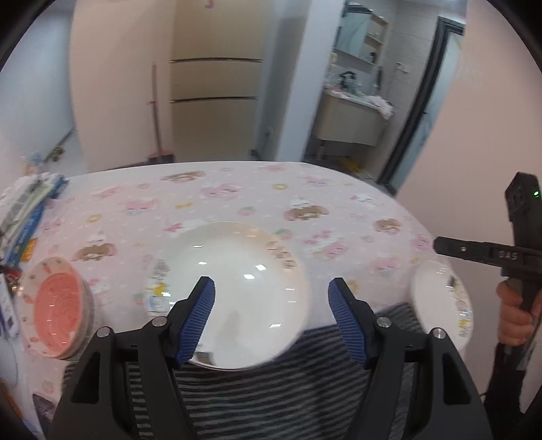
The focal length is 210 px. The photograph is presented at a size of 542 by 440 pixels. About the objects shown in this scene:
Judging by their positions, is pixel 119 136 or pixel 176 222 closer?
pixel 176 222

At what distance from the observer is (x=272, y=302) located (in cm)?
25.8

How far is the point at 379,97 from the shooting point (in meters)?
1.50

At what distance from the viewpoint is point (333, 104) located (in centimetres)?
133.0

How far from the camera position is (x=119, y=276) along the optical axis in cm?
24.8

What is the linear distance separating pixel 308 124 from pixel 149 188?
1.36 metres

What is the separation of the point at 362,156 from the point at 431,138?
6.146 ft

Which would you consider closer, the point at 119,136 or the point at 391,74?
the point at 119,136

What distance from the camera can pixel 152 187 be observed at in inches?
15.53

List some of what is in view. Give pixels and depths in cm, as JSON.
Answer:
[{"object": "table", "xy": [257, 190], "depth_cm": 44.1}]

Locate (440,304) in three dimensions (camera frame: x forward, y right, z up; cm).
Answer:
(29.2, 34.5, -16.0)

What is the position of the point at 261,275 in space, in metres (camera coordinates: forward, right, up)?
(0.281, -0.012, -0.068)

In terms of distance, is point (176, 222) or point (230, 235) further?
point (176, 222)

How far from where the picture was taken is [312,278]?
0.31m

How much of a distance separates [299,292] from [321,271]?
85 mm

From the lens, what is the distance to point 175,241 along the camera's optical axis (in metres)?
0.26

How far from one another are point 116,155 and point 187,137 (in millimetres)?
848

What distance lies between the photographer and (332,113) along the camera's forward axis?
1.39 meters
